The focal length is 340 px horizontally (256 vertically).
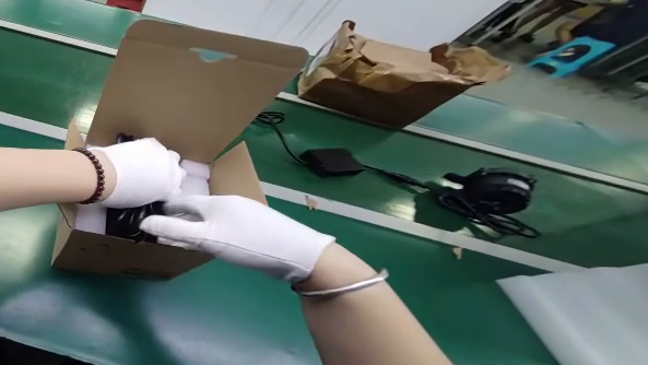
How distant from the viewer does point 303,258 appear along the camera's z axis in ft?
0.869

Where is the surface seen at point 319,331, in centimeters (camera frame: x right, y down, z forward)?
(0.2, 13.7, 29.0)

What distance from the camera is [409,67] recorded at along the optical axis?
3.533 feet

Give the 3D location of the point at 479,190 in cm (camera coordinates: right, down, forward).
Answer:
(24.6, 2.2, 98.0)

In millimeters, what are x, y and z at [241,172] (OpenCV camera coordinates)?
(-66, -14, 392)

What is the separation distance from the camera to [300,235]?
0.901ft

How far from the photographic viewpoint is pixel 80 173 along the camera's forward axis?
0.202 meters

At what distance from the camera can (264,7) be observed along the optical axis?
1.762 metres

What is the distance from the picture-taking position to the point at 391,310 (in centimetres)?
27.6

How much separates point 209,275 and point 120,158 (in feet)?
0.872

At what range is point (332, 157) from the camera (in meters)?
0.834

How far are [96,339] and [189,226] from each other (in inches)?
9.70

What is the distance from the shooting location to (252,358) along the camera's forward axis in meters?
0.444

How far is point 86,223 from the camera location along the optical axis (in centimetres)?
26.7
